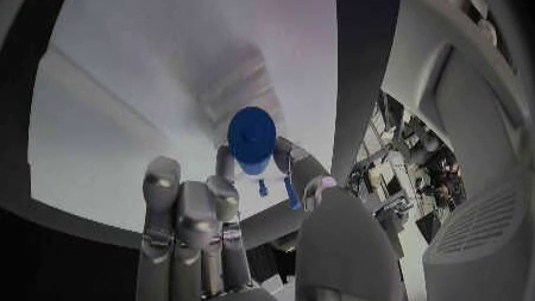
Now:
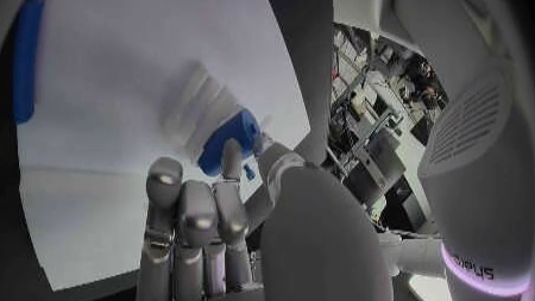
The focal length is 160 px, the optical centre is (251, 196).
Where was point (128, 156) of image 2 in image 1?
[156, 103]
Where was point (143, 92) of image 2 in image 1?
[197, 45]
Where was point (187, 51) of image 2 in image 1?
[252, 33]
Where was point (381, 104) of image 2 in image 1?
[394, 185]
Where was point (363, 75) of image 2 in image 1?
[385, 151]
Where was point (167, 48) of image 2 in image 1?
[236, 17]
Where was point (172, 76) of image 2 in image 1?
[230, 48]
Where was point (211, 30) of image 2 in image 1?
[280, 26]
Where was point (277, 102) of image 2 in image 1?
[311, 133]
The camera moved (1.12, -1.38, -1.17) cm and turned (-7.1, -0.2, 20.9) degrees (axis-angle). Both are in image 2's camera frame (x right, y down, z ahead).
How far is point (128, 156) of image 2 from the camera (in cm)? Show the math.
Same point in image 1: (156, 103)
Lens distortion: too large to triangulate
Depth ≈ 11.2 cm
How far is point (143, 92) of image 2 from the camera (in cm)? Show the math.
Same point in image 1: (197, 45)
Lens distortion: too large to triangulate
Depth ≈ 8.7 cm
